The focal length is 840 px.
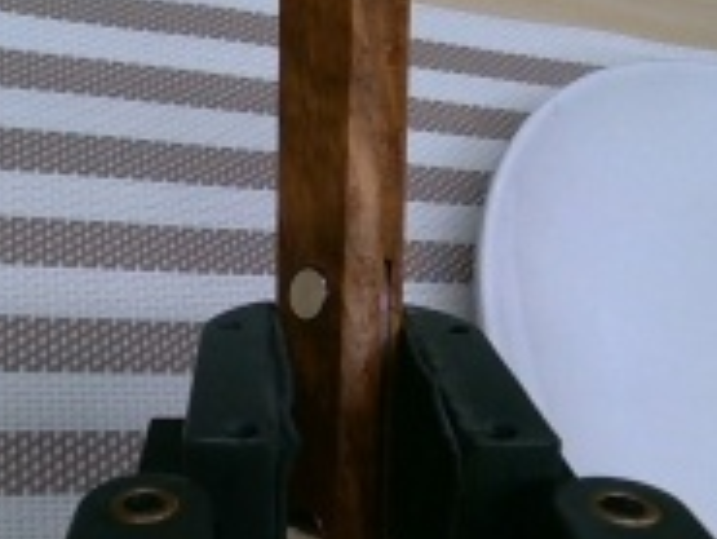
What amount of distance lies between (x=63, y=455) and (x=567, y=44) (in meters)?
0.20

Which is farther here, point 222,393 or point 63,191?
point 63,191

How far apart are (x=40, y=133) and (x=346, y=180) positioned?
106 millimetres

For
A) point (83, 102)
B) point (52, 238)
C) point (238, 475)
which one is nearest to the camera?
point (238, 475)

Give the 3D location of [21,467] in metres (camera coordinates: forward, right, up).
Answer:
(0.134, -0.057, -0.033)

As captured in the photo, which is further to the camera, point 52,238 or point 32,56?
point 32,56

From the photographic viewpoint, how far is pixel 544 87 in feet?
0.81

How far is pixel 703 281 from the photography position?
0.22 meters

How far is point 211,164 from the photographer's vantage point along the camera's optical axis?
0.609 ft

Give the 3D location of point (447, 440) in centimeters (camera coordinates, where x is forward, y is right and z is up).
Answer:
(8.0, 0.8, -1.6)

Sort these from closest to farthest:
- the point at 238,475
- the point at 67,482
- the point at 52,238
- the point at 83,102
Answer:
the point at 238,475 < the point at 67,482 < the point at 52,238 < the point at 83,102

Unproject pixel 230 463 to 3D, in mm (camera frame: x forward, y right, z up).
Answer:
(74, -12, -17)

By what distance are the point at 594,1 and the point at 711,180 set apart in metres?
0.08

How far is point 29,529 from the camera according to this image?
12.9 cm

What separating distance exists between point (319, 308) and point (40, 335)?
3.02 inches

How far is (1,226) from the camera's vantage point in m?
0.16

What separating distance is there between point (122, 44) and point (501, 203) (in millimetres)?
94

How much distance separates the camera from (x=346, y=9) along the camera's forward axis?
9.1 centimetres

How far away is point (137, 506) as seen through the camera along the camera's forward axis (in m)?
0.07

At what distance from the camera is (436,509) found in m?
0.08

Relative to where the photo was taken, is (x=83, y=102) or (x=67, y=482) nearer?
(x=67, y=482)

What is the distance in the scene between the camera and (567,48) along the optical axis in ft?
0.86

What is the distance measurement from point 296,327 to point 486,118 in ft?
0.49
